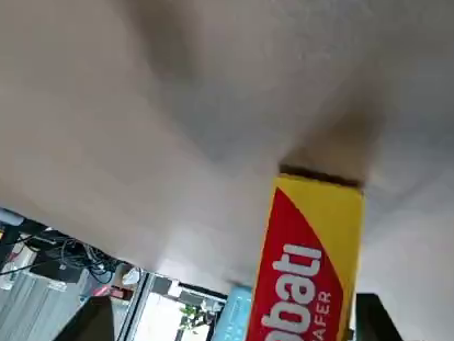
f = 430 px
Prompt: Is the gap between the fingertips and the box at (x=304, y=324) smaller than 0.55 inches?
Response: No

